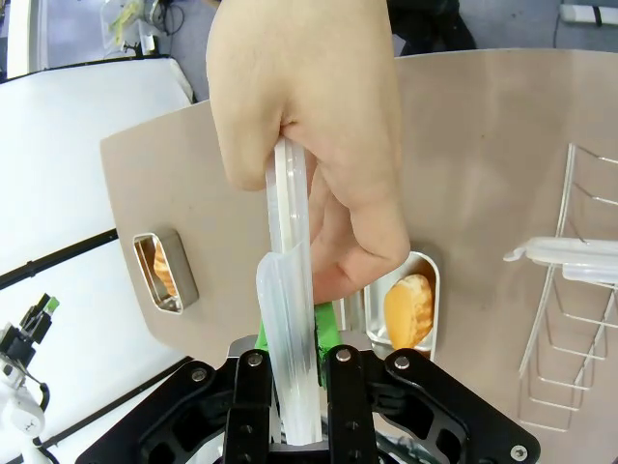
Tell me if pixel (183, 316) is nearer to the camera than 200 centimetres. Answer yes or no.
yes
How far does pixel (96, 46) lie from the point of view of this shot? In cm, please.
~165 centimetres
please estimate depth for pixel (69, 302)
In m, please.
~1.35 metres
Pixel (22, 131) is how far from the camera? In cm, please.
~109 centimetres
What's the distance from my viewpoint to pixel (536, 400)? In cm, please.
~36 centimetres
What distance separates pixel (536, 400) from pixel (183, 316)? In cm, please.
~77 centimetres
